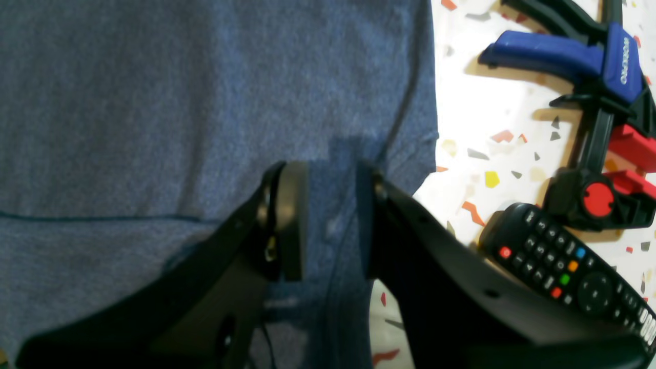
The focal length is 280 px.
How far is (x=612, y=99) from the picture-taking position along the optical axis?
18.6 cm

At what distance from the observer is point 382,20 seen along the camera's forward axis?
19.7cm

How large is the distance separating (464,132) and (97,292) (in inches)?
9.88

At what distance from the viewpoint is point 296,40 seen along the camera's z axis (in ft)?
0.608

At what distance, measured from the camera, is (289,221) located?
0.086 metres

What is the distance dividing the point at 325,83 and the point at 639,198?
22.1 centimetres

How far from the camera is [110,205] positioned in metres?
0.162

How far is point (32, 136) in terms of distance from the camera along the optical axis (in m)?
0.163

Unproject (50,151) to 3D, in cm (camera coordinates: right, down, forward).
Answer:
(-16.3, -2.0, 16.2)

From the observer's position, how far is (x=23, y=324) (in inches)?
5.96

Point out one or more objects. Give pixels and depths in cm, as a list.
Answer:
- black remote control (564, 267): 17.3 cm

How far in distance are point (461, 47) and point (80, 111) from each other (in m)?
0.256

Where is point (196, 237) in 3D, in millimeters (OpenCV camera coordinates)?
(-79, 31, 166)

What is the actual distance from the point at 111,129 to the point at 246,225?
5.69 inches

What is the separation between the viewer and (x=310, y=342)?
16.7 centimetres
